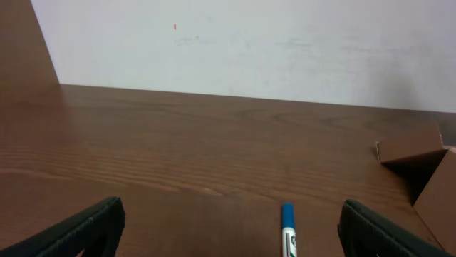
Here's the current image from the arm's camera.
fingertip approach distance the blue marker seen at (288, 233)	4.4 inches
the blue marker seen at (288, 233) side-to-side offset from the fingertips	2.7 inches right
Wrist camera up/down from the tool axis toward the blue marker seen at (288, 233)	down
